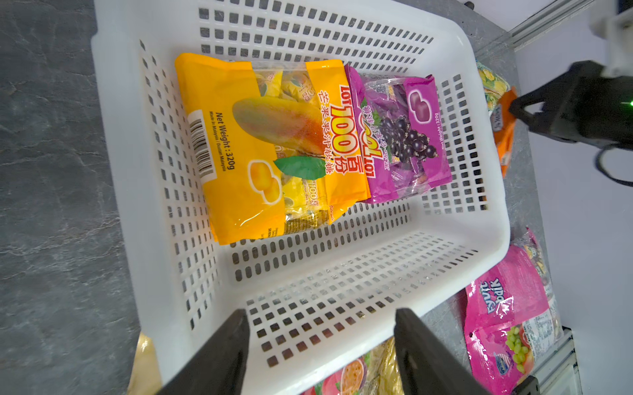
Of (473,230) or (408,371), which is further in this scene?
(473,230)

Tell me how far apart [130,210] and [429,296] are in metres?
0.222

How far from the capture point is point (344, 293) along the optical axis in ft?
0.675

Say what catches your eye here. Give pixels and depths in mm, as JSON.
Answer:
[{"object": "yellow mango candy bag", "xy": [240, 143], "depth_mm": 168}, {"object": "purple grape candy bag", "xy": [411, 136], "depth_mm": 261}]

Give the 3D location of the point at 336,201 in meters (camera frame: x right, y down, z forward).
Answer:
(0.016, 0.006, 0.206)

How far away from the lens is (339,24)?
204 millimetres

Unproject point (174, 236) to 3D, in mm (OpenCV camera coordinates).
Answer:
(-81, 22, 125)

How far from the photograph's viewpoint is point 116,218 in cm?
18.7

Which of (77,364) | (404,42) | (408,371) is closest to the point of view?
(408,371)

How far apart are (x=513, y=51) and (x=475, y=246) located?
615 mm

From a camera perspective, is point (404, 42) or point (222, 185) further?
point (404, 42)

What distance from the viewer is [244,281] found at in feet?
0.718

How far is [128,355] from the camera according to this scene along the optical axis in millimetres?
181

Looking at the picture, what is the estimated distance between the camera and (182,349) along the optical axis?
11.2cm

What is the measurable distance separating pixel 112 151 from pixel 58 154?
12.6 centimetres

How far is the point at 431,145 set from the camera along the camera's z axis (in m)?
0.265

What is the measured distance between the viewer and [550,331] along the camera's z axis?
0.396 metres

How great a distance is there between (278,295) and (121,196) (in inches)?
5.80
